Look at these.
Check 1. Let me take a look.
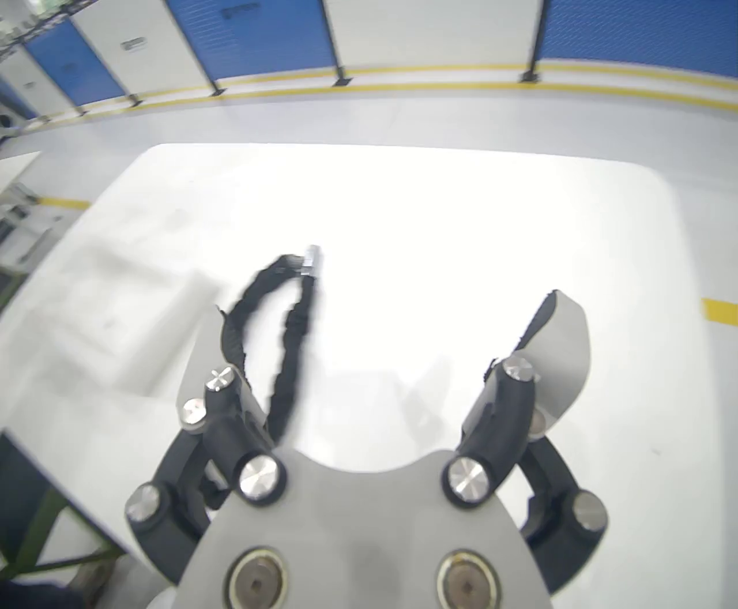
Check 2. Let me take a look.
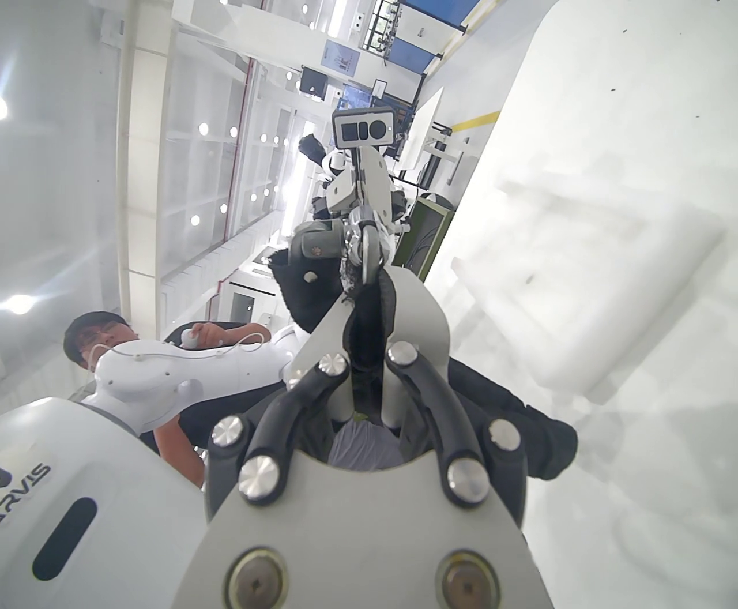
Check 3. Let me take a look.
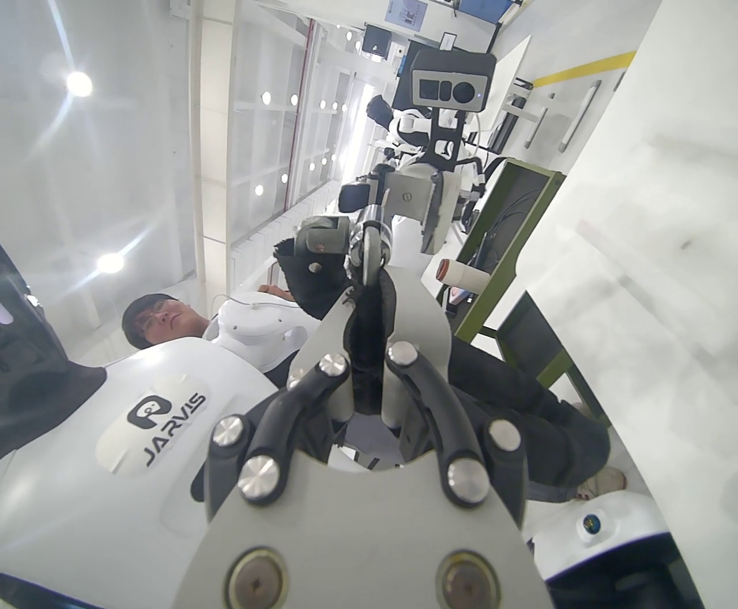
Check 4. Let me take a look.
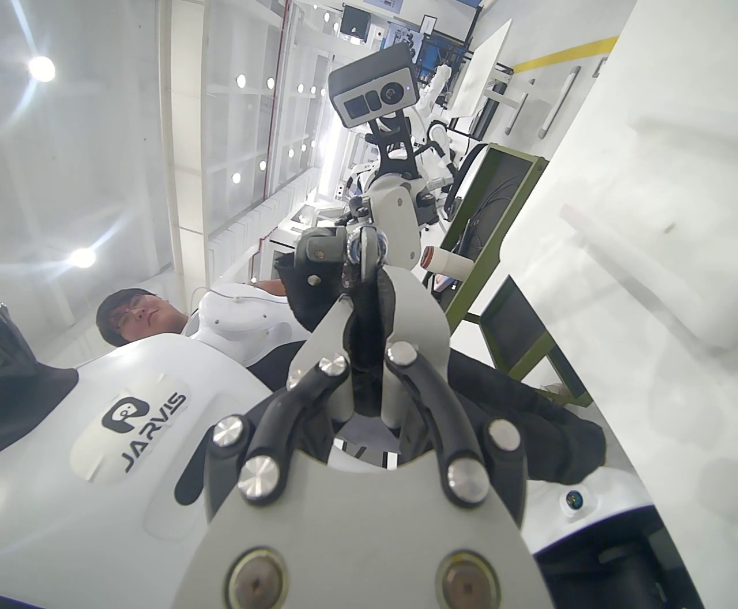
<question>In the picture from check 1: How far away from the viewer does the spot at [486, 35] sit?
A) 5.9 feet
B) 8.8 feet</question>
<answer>A</answer>
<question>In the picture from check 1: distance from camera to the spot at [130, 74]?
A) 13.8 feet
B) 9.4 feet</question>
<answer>B</answer>
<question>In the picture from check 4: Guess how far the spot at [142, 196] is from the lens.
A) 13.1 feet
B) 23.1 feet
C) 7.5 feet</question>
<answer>A</answer>
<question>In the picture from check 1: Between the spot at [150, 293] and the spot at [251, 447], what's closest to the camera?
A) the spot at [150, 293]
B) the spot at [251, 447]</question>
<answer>B</answer>
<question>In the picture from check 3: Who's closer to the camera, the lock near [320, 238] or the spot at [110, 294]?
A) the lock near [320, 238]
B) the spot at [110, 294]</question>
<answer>A</answer>
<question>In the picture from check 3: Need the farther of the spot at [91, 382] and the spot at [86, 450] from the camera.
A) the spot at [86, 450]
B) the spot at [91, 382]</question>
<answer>B</answer>
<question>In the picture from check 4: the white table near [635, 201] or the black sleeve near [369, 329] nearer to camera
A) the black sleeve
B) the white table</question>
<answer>A</answer>
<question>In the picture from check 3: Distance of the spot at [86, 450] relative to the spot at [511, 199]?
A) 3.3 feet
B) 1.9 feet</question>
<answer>A</answer>
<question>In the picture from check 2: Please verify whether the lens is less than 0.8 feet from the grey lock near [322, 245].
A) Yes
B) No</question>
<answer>A</answer>
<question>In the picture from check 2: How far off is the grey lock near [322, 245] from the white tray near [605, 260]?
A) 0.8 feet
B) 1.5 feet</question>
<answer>A</answer>
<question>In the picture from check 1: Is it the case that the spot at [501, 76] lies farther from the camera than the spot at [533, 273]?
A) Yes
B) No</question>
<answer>A</answer>
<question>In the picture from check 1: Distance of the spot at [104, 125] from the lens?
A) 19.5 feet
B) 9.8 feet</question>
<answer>B</answer>
